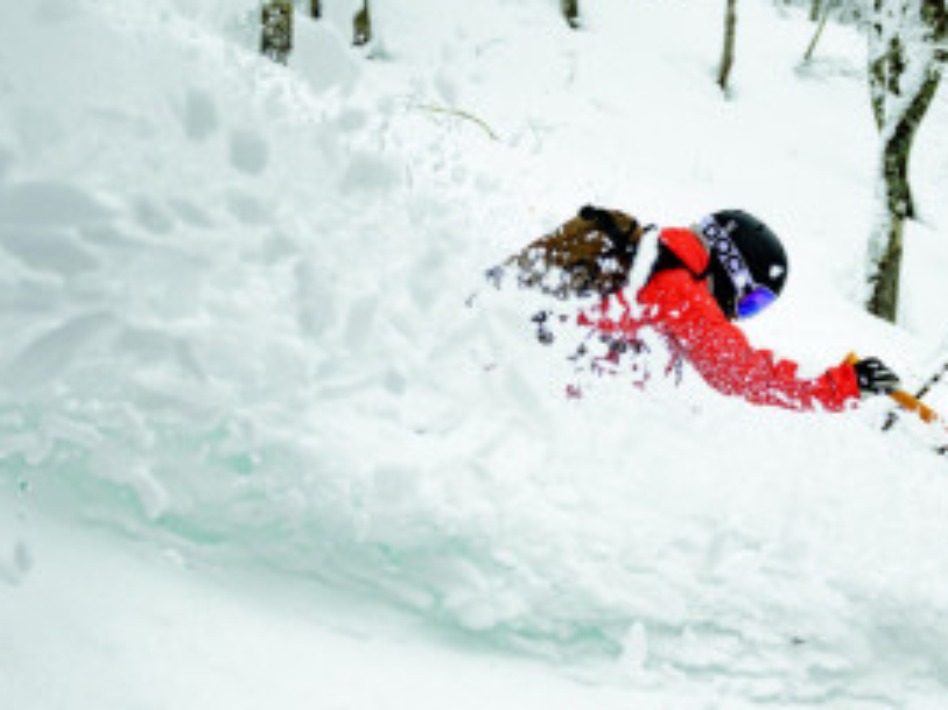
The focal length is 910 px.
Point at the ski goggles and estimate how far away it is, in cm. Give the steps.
Location: (736, 271)
Edges: (704, 218), (760, 313)
Size in pixels = sqrt((760 - 704)^2 + (313 - 218)^2) = 110 px
Physical size ≈ 27.4 cm
Depth = focal length * physical size / size in pixels = 910 * 27.4 / 110 = 226.7 cm
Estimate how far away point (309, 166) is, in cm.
139.6
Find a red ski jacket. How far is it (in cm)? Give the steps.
Location: (715, 337)
Edges: (617, 295), (848, 407)
Size in pixels = sqrt((848 - 617)^2 + (407 - 295)^2) = 257 px
Physical size ≈ 59.6 cm
Depth = focal length * physical size / size in pixels = 910 * 59.6 / 257 = 211.0 cm
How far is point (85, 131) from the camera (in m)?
1.28
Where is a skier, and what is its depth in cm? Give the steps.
Location: (690, 299)
Edges: (547, 236), (893, 389)
Size in pixels = sqrt((893 - 547)^2 + (389 - 236)^2) = 378 px
Physical size ≈ 88.0 cm
Depth = focal length * physical size / size in pixels = 910 * 88.0 / 378 = 211.9 cm
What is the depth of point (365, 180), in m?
1.44
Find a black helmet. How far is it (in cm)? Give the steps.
Location: (743, 260)
Edges: (722, 211), (760, 309)
Size in pixels = sqrt((760 - 722)^2 + (309 - 211)^2) = 105 px
Physical size ≈ 25.8 cm
Depth = focal length * physical size / size in pixels = 910 * 25.8 / 105 = 223.6 cm
